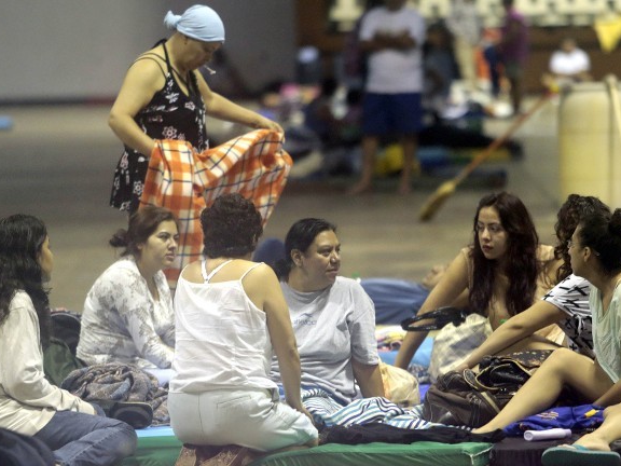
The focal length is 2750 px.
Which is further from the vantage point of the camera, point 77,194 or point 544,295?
point 77,194

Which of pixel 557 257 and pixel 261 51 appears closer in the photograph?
pixel 557 257

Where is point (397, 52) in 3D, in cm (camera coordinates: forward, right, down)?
(2621, 83, -172)

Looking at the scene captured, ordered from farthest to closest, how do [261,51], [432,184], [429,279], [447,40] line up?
1. [261,51]
2. [447,40]
3. [432,184]
4. [429,279]

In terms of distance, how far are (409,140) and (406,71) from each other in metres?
1.01

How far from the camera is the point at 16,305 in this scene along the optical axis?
975 centimetres

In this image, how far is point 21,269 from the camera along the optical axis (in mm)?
9978

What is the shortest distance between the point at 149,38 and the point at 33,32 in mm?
2432

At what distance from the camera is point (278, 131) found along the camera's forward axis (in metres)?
14.6

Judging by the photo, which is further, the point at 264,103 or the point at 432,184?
the point at 264,103

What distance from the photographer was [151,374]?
11.9 metres

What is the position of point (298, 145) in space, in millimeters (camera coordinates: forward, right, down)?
(31287, -141, -1000)

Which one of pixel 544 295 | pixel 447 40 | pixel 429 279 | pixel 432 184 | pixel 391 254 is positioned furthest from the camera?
pixel 447 40

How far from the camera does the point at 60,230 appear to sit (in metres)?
24.0

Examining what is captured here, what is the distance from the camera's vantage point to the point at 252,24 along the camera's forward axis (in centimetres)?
5580

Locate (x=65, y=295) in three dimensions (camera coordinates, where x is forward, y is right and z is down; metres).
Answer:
(17.76, -1.58, 0.40)

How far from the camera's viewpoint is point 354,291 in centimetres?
1144

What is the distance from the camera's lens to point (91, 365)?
12266mm

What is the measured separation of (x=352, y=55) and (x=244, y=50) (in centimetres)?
2831

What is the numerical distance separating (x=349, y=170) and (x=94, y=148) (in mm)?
9674

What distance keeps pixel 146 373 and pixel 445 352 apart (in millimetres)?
1537

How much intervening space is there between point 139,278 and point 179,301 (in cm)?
210

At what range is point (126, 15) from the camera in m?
55.6
